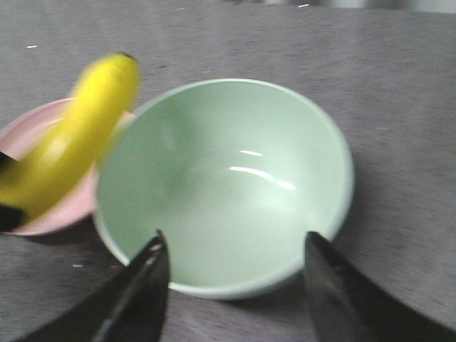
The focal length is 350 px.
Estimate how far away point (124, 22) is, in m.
0.629
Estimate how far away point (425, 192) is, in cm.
33.3
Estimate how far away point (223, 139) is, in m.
0.358
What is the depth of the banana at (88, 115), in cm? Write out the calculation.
Actual size ≈ 13.9 cm
Edges: (13, 207), (135, 60)
Size in the image = √((135 − 13)² + (207 − 60)²) = 191 px
Depth = focal length × actual size / size in the image = 350 × 13.9 / 191 = 25.5 cm
